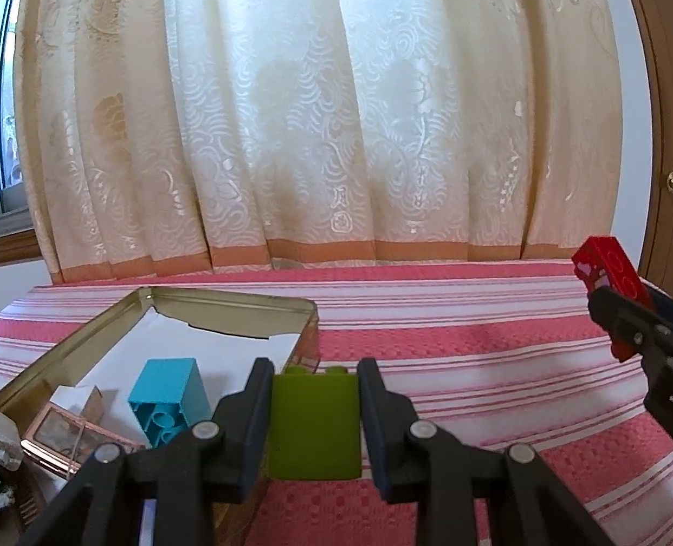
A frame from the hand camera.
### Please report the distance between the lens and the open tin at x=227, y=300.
The estimated depth of the open tin at x=227, y=300 from the camera is 297 millimetres.

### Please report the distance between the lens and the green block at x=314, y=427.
The estimated depth of the green block at x=314, y=427 from the camera is 100 millimetres.

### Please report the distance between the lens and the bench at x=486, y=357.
The estimated depth of the bench at x=486, y=357 from the camera is 275 millimetres.

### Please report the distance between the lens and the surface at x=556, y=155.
The estimated depth of the surface at x=556, y=155 from the camera is 425 millimetres.

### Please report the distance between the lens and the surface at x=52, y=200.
The estimated depth of the surface at x=52, y=200 from the camera is 389 millimetres.

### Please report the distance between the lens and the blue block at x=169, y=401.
The estimated depth of the blue block at x=169, y=401 from the camera is 138 millimetres.

